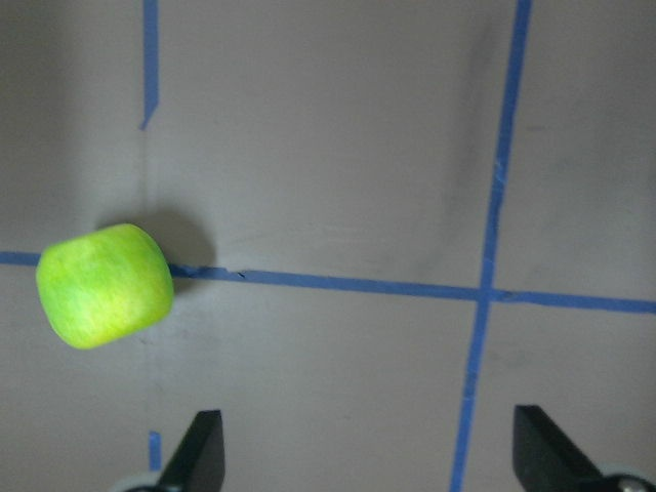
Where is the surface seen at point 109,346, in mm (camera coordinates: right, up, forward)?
(-172, -79, 371)

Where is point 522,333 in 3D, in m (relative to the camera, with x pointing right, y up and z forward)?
(0.144, -0.066, 0.358)

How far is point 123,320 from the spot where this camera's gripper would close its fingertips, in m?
0.20

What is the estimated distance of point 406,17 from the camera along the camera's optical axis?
0.31 metres

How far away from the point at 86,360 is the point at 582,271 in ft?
1.25

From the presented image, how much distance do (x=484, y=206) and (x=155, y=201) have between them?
23.5 cm

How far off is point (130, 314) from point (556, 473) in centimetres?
25.4

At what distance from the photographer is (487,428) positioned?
37.7cm

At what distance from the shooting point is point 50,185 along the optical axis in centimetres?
34.3

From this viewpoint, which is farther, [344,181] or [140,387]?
[140,387]

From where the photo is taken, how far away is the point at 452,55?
0.31 m

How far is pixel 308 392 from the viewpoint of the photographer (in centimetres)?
37.3

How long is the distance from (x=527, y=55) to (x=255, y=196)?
20.5 cm

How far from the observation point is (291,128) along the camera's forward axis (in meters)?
0.33

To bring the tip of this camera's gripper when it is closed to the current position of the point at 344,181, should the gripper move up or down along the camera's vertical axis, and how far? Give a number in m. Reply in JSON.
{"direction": "up", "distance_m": 0.103}

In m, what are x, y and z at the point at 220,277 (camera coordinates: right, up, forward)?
(-0.081, -0.023, 0.354)

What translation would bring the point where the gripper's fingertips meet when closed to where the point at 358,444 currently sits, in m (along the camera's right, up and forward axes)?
(0.011, -0.102, 0.223)

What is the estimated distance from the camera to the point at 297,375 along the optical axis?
0.37 m

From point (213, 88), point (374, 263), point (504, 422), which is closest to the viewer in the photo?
point (213, 88)

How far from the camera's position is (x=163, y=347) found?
36.9 centimetres

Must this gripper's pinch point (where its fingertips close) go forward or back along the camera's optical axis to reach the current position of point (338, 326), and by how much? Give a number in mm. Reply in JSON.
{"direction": "forward", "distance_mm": 200}

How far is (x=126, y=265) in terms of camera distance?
297mm

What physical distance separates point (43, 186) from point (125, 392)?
0.555 feet

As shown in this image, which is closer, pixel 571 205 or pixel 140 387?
pixel 571 205

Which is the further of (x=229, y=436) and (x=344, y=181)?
(x=229, y=436)

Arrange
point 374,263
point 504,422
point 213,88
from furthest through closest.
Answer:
point 504,422 → point 374,263 → point 213,88

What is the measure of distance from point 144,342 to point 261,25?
248mm
